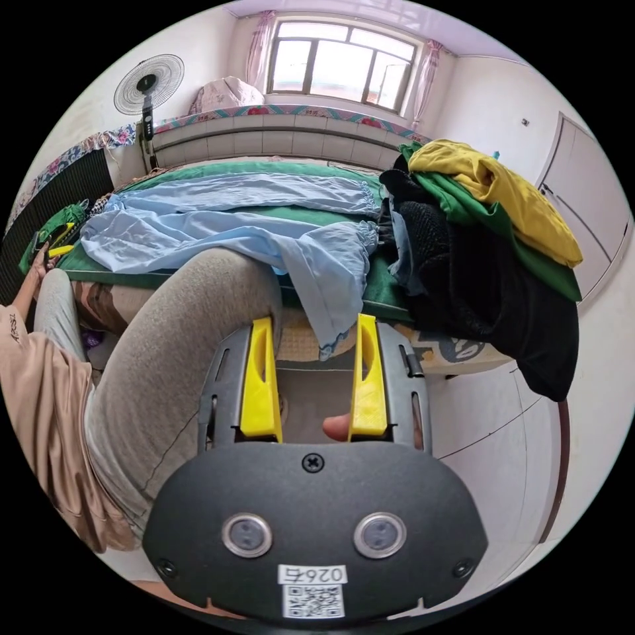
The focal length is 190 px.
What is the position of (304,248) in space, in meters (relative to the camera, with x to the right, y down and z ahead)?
(-0.024, -0.118, 0.279)

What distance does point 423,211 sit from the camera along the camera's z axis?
277 millimetres

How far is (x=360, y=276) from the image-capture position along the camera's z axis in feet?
1.224

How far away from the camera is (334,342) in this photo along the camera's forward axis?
0.361 metres

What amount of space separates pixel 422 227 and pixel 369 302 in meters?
0.192

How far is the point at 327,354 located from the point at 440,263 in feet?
0.856

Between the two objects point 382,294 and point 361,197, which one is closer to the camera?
point 382,294

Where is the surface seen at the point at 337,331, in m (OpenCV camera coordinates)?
(0.033, 0.015, 0.347)

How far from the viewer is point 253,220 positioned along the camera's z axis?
19.11 inches

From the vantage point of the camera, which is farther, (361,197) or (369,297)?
(361,197)

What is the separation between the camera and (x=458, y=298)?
216 mm

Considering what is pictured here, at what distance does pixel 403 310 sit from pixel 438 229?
0.661 ft

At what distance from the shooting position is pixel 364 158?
155.6 cm

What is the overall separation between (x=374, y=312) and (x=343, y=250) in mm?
155

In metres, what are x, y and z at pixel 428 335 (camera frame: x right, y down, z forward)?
(0.271, 0.030, 0.418)

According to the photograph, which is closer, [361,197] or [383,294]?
[383,294]

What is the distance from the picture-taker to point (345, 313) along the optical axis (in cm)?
33.3

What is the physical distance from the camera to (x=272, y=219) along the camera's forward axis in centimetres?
48.8

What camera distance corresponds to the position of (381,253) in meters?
0.495

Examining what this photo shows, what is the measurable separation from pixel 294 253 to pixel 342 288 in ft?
0.325

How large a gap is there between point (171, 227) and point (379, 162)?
2.196m
